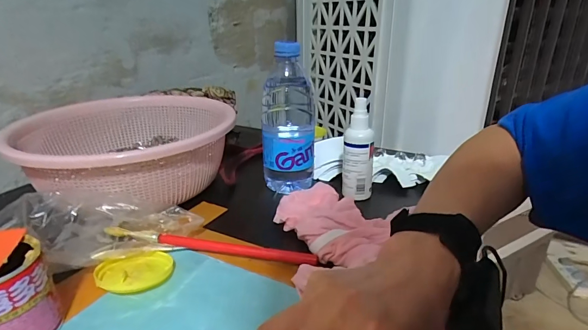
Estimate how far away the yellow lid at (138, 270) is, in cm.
33.8
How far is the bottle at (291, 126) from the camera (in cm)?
48.0
